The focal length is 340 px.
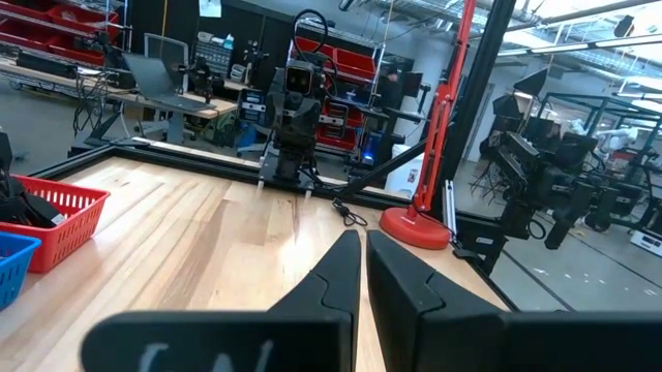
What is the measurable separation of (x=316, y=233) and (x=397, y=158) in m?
0.294

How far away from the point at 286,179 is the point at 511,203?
583mm

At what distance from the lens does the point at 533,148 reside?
2.708 ft

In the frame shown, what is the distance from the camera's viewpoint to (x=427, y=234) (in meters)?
0.660

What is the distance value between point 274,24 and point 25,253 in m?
4.928

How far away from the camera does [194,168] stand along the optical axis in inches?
28.96

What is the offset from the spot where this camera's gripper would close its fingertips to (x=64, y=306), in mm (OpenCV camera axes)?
(-262, 91, 201)

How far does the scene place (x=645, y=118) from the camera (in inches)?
166.15

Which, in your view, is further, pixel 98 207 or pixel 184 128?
pixel 184 128

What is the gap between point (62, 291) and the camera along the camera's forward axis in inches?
12.81

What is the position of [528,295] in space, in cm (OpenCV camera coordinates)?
(143.1, 78.0, 244.7)

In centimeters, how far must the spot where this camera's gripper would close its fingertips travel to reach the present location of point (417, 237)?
56.4

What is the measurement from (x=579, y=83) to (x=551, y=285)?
3.369 meters

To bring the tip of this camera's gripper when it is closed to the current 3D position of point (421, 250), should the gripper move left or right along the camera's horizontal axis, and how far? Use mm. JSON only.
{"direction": "right", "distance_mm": 157}

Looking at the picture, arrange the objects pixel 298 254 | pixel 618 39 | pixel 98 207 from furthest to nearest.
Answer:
pixel 618 39
pixel 298 254
pixel 98 207

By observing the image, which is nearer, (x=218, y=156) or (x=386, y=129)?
(x=218, y=156)

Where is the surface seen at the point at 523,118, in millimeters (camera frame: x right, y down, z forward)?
(2573, -962, 4503)

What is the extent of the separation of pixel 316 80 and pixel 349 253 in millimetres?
540

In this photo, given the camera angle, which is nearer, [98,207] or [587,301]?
[98,207]

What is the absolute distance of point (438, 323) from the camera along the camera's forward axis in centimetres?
5.3

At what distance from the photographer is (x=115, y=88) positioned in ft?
5.781

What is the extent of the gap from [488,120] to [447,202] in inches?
176.49

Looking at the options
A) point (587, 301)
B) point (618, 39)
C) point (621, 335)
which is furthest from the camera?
point (618, 39)

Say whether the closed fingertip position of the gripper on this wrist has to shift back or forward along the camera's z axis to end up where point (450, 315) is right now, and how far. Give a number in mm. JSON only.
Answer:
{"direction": "back", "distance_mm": 53}

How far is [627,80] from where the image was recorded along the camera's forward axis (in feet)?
14.258

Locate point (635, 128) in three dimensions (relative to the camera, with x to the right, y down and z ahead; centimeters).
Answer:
(383.9, -77.2, 421.5)

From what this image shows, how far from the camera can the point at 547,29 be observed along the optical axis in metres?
4.599
